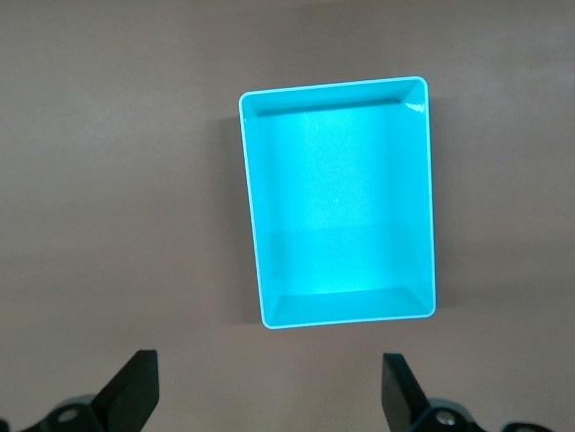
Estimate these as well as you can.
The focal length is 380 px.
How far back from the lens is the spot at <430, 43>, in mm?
576 mm.
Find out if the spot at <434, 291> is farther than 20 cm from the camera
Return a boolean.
True
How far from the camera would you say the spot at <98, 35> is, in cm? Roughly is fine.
60 cm.
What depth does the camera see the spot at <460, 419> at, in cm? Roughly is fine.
10 cm.
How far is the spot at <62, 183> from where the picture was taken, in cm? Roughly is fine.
63 cm.
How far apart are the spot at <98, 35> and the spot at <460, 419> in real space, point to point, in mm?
689 mm.
